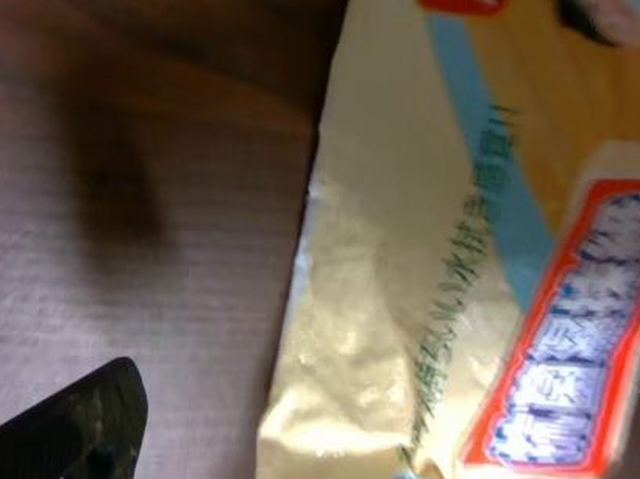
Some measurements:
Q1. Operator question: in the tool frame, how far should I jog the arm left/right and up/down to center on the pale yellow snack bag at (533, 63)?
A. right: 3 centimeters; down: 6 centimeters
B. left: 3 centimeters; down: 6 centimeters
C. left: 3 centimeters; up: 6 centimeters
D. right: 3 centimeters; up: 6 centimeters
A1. D. right: 3 centimeters; up: 6 centimeters

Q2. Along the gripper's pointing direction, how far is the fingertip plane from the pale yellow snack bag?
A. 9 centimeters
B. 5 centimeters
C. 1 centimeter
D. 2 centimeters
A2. D. 2 centimeters

